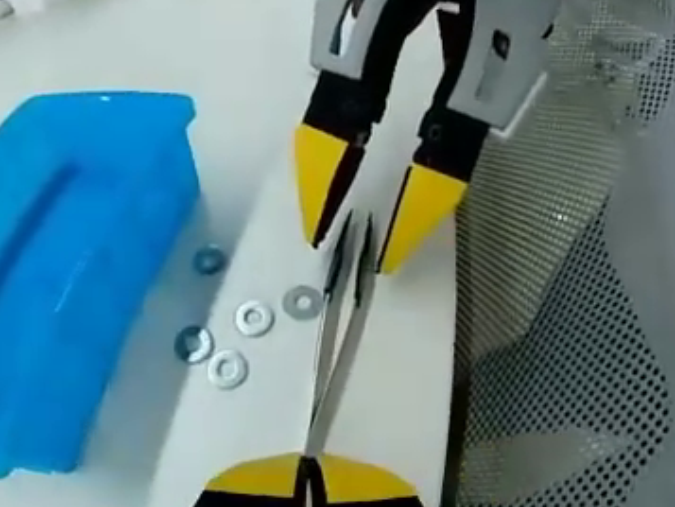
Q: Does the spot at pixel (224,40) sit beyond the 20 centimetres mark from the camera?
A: Yes
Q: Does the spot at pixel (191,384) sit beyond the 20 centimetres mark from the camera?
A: No
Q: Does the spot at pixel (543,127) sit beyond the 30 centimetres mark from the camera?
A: No
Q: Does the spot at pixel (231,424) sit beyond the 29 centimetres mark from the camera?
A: No
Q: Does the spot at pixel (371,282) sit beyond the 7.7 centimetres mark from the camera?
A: Yes
